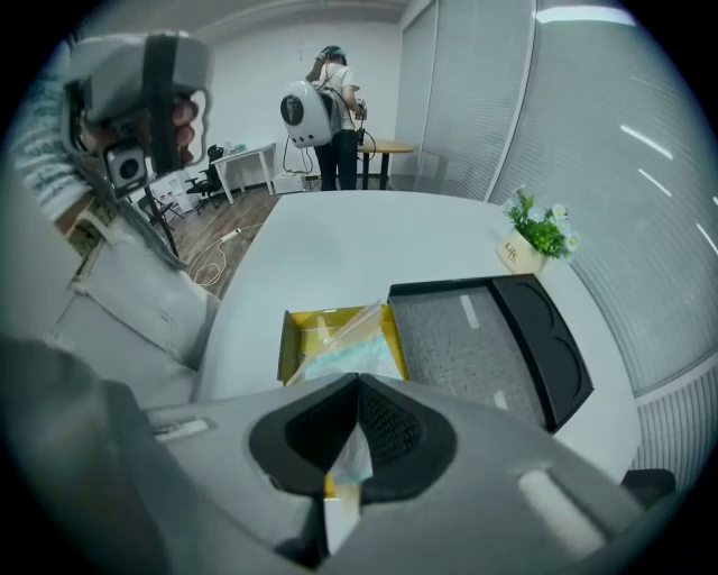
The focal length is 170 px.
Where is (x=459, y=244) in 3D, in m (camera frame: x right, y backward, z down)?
(0.241, -0.374, -0.112)

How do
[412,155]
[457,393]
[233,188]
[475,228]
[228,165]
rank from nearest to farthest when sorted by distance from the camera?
[457,393], [475,228], [412,155], [228,165], [233,188]

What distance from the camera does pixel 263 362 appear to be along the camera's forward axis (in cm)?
20.3

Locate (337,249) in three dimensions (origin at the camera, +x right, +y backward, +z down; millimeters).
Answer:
(-50, -342, -83)

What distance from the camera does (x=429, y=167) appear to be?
4.523 ft

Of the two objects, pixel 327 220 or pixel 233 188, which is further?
pixel 233 188

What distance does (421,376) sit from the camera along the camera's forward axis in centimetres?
14.3

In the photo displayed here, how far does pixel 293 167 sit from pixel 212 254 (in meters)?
2.00

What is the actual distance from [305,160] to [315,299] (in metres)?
3.11

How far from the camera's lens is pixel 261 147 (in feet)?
5.75

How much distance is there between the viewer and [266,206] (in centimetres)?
207.6

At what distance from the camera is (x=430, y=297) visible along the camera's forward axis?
19.7cm

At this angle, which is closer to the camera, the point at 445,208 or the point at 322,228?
the point at 322,228

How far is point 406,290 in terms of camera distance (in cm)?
19.2

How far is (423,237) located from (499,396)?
34.7 cm

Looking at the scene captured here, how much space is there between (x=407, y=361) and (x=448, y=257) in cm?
27.5

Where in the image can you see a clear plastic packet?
[346, 357]

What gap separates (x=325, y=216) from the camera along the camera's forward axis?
1.403 ft

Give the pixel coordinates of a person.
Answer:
(340, 81)
